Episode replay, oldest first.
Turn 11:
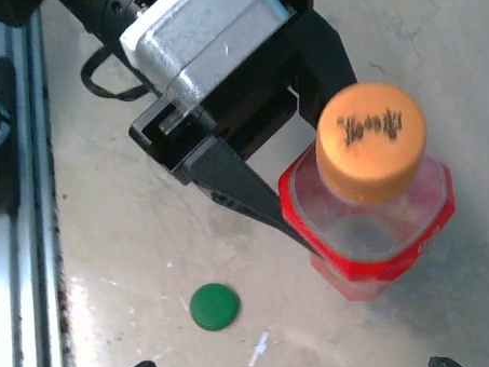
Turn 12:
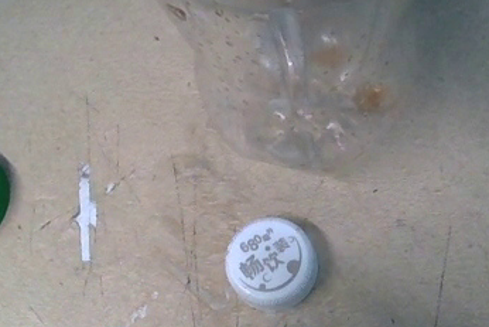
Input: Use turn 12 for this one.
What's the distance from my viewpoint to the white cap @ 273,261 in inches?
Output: Approximately 7.1 in.
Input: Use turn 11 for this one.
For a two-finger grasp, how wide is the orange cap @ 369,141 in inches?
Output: Approximately 1.1 in.
